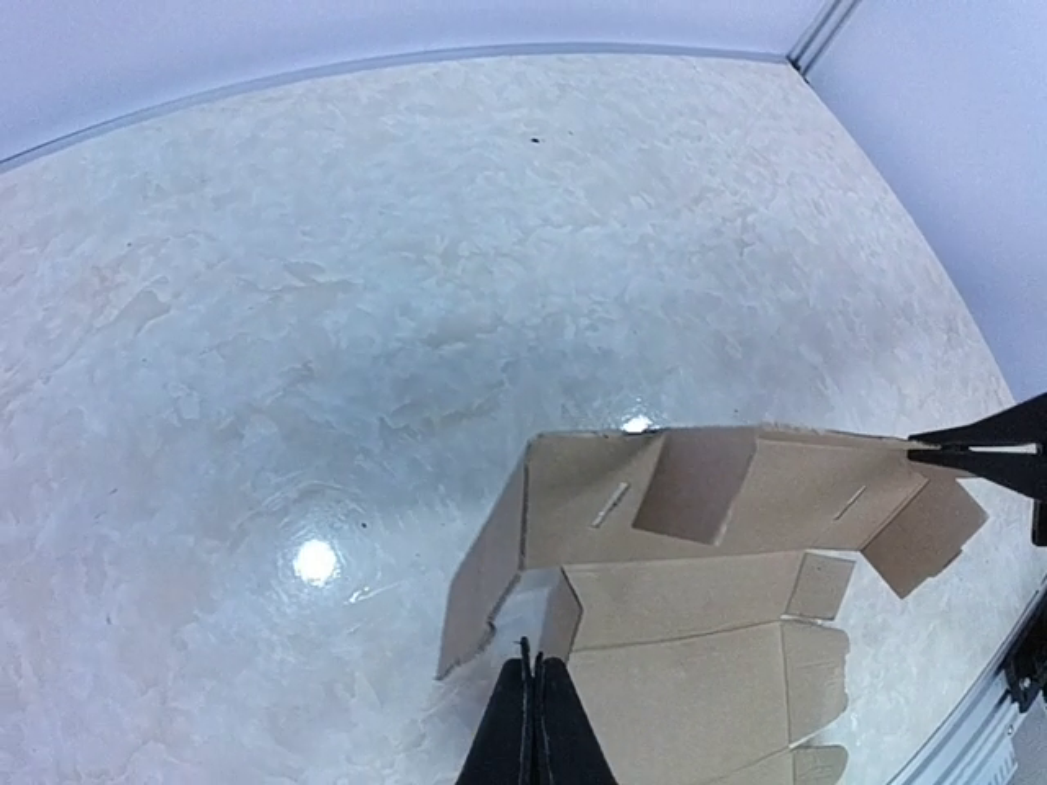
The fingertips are 213 mm off the table.
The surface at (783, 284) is 0 mm above the table.
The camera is 316 mm above the table.
